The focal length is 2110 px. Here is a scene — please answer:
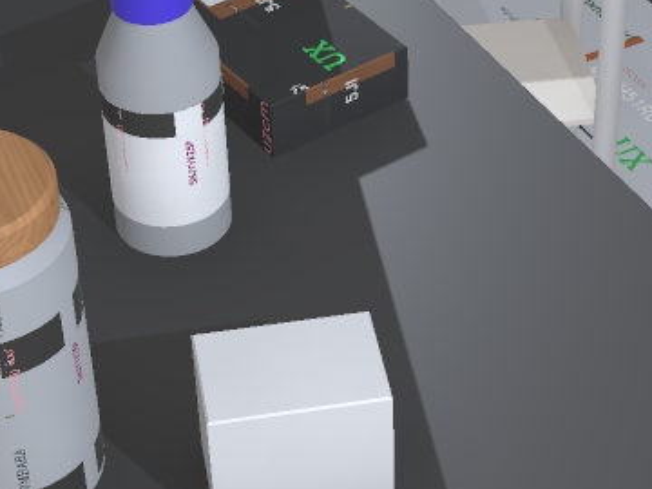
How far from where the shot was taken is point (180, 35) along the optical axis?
0.77 meters

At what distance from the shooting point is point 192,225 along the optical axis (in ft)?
2.67

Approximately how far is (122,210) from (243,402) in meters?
0.16

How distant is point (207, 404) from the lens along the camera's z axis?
683mm

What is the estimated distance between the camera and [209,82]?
781 millimetres

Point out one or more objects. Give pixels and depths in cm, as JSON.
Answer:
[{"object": "bottle", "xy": [162, 109], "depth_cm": 77.6}, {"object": "box", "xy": [297, 55], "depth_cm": 87.5}]

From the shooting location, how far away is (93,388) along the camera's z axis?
70.7 cm

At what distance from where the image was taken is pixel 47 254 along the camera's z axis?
2.135ft

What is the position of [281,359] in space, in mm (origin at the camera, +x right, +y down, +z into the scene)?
(-15, 38, 698)

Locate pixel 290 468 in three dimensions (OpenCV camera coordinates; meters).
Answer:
(-0.012, 0.074, 0.696)

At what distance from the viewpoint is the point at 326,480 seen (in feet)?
2.31

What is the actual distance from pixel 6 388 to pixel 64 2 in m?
0.47

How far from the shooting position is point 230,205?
837mm
